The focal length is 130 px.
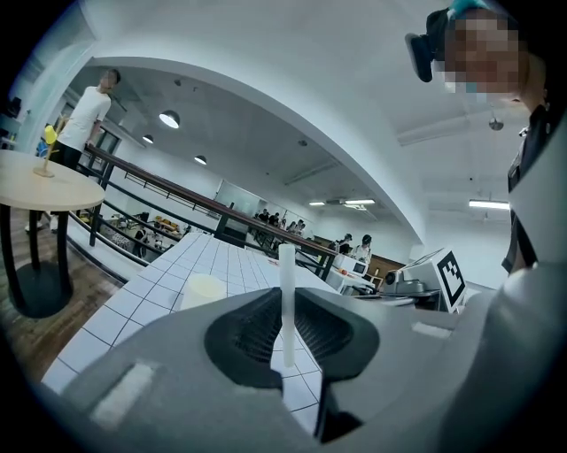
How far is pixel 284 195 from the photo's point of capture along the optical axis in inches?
217.26

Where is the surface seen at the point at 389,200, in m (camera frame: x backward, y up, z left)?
(-1.886, 0.404, -1.737)

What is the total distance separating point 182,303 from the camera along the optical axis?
20.4 cm

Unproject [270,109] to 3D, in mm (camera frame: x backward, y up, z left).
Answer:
(-1168, 1241, 156)

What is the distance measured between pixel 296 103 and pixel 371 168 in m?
1.291

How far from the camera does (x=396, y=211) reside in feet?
6.926

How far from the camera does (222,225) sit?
1.065m

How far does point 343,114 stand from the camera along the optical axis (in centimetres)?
136.7

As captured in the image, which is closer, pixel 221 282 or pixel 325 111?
pixel 221 282

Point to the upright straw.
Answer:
[287, 300]

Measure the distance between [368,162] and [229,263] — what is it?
2.001 m

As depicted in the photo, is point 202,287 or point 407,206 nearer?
point 202,287

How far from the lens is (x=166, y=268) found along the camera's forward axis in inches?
12.57

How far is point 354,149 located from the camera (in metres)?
1.461

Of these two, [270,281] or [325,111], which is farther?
[325,111]

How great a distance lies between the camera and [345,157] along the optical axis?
58.71 inches

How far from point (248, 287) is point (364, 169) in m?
1.861

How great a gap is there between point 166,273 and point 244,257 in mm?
489
